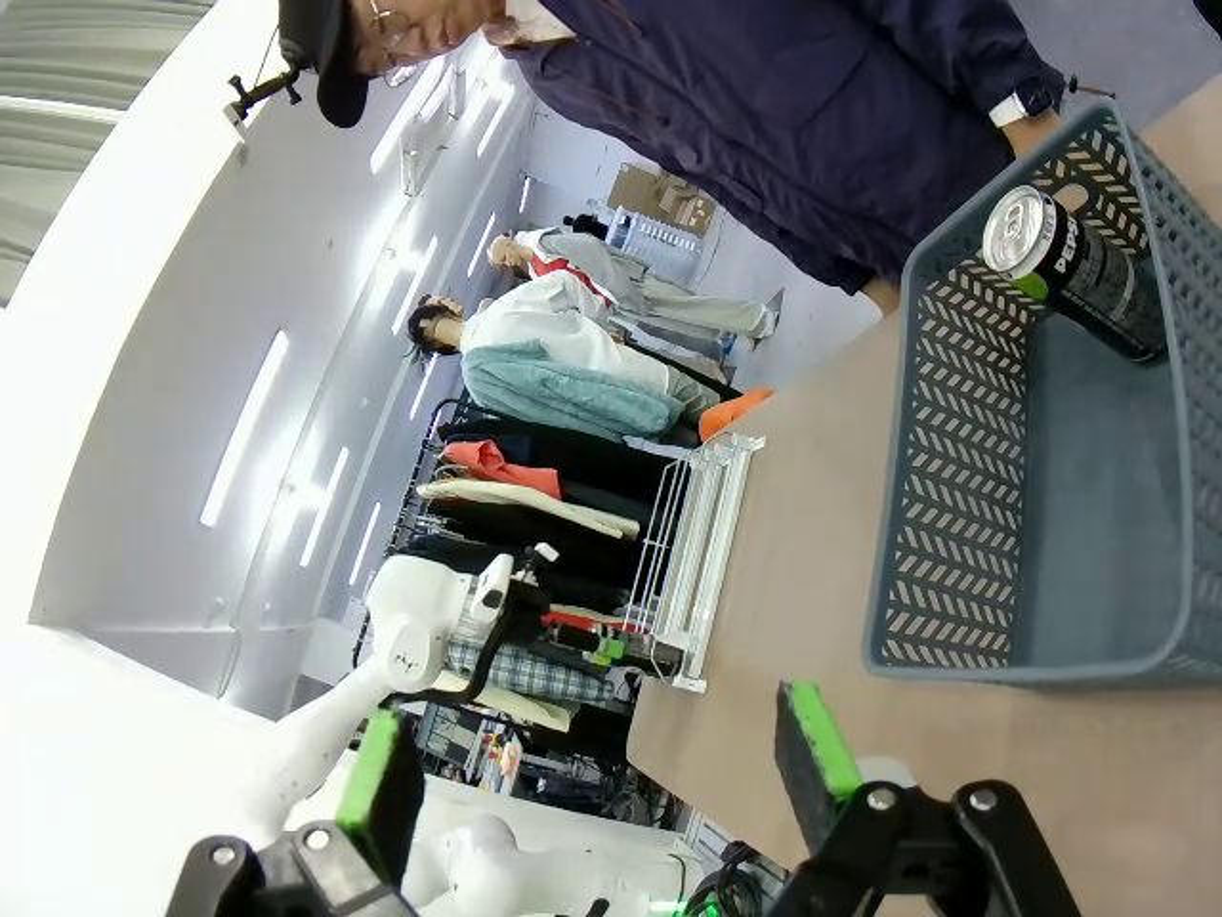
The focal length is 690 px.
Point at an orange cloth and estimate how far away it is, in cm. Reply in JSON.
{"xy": [482, 459], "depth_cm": 196.9}
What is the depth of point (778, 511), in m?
0.88
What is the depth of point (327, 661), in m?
4.64
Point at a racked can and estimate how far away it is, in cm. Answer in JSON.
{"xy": [1037, 243], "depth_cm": 31.4}
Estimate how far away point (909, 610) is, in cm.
39.2
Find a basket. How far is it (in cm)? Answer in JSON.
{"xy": [1051, 549], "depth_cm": 40.2}
